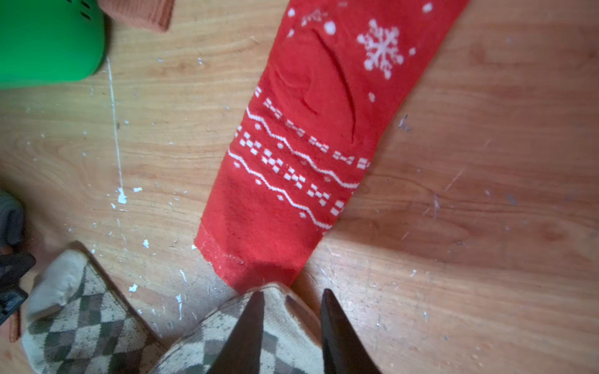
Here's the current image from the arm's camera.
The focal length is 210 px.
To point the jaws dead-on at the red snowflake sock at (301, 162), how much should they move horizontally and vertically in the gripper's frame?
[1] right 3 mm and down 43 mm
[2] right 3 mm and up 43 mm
2
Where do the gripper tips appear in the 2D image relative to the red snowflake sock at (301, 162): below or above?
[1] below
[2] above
1
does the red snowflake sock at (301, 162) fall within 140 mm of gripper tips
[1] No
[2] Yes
2
